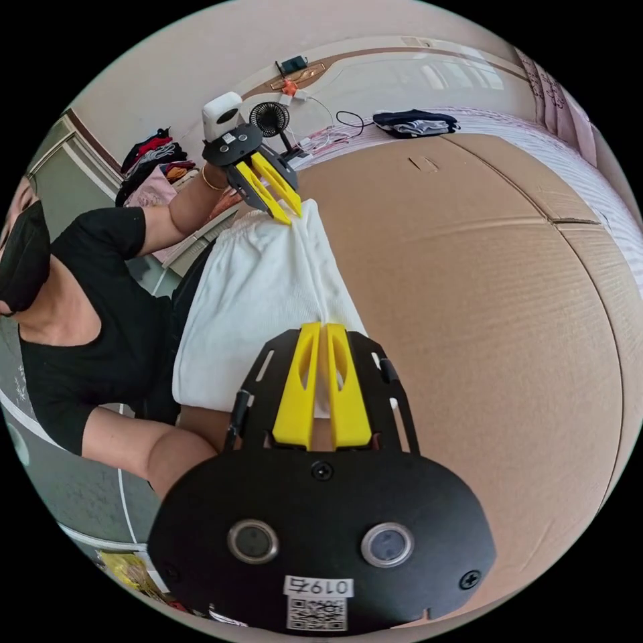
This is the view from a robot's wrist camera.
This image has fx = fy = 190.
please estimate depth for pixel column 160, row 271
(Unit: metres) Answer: Roughly 1.541 m.
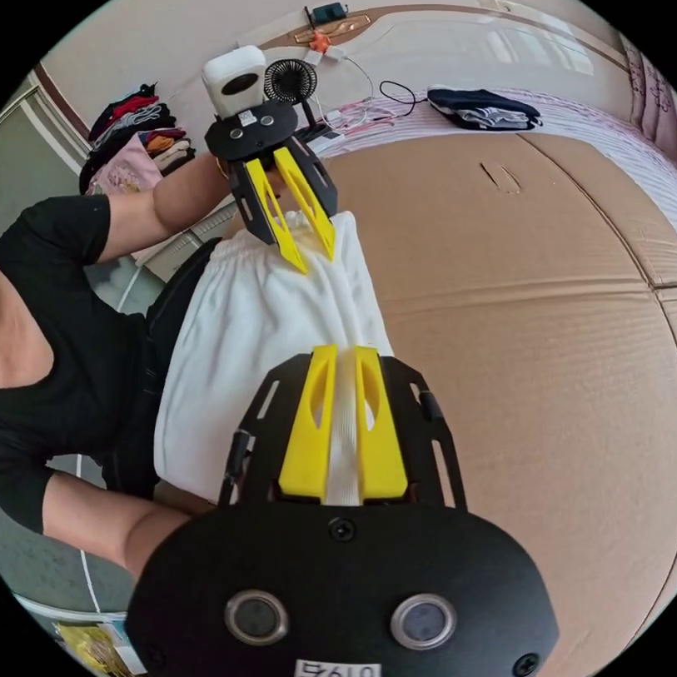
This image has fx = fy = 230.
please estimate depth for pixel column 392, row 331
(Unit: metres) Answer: Roughly 0.279 m.
